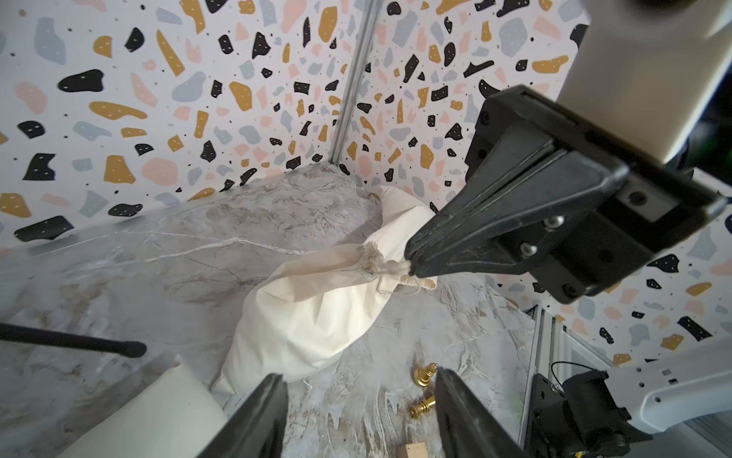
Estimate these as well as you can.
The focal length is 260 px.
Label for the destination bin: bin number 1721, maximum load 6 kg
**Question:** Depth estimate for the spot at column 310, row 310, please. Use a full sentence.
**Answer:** The estimated depth of the spot at column 310, row 310 from the camera is 26.6 centimetres.

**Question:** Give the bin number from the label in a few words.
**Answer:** Bin 1721

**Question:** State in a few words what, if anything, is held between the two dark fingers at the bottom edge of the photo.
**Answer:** Nothing

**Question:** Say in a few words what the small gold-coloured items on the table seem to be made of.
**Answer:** Metal, possibly brass

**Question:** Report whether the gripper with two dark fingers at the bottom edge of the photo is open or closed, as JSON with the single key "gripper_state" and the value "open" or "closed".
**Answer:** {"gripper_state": "open"}

